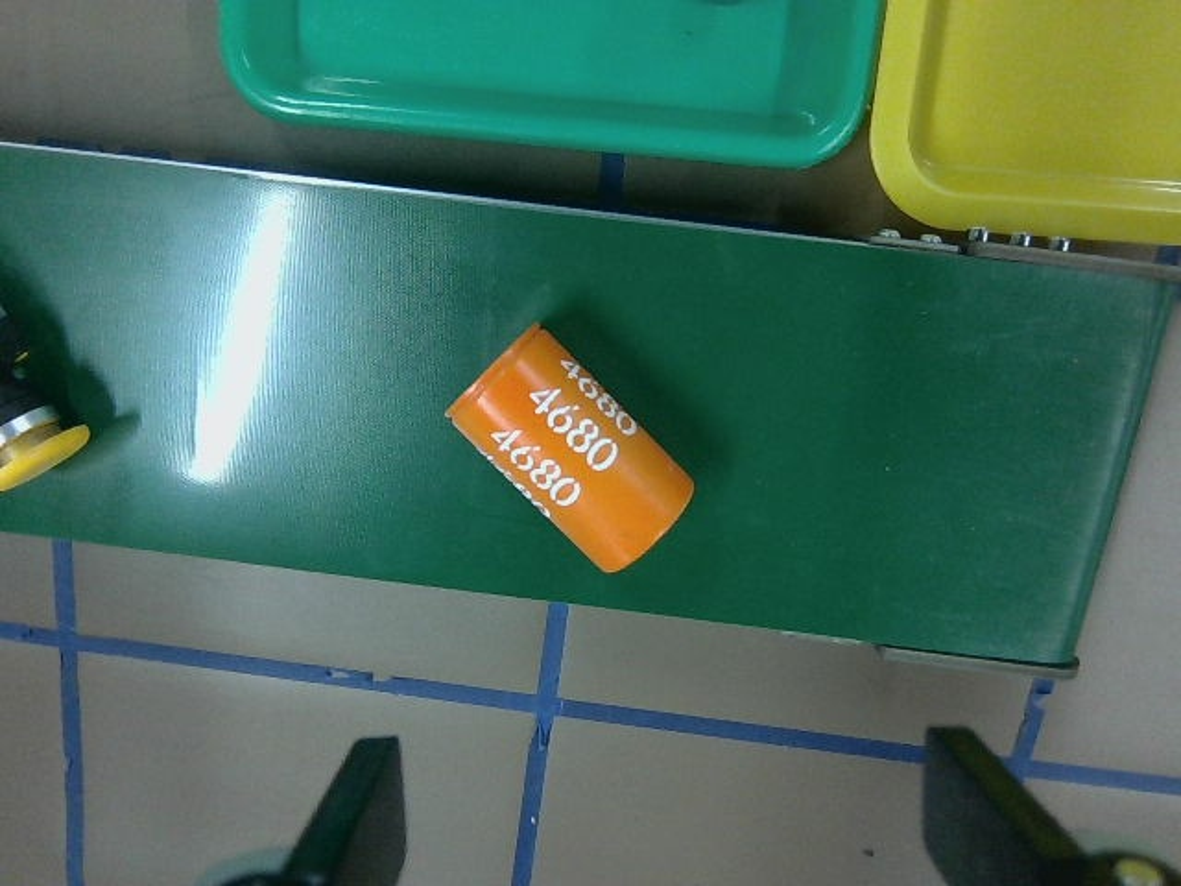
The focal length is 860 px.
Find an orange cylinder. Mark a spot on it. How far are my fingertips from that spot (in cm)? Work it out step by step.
Where the fingertips would meet: pixel (657, 752), depth ≈ 16.0 cm
Orange cylinder: pixel (539, 416), depth ≈ 28.7 cm
Ahead = object depth - fingertip depth = 28.7 - 16.0 = 12.7 cm
Right of the fingertips ≈ -3.0 cm
Down from the fingertips ≈ -6.7 cm
Straight-line distance = sqrt(ahead^2 + right^2 + down^2) = sqrt(12.7^2 + (-3.0)^2 + (-6.7)^2) = 14.7 cm
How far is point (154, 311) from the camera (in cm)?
31.8
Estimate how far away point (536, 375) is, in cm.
28.9
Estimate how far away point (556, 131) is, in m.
0.33
